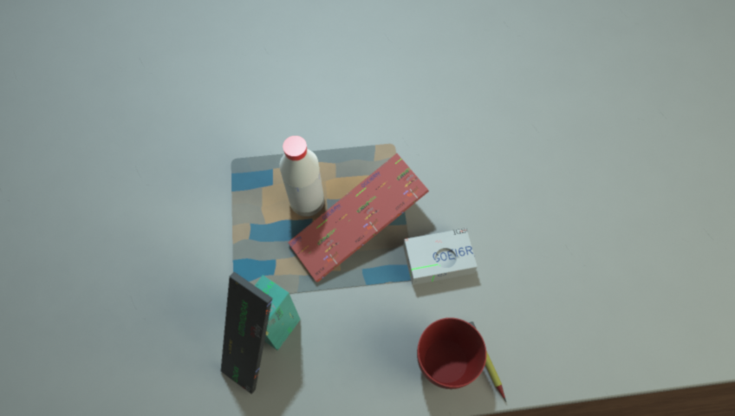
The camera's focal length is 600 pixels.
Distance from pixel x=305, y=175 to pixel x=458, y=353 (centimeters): 32.2
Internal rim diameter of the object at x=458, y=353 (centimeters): 8.5
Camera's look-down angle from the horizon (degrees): 66
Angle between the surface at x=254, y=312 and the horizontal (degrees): 67
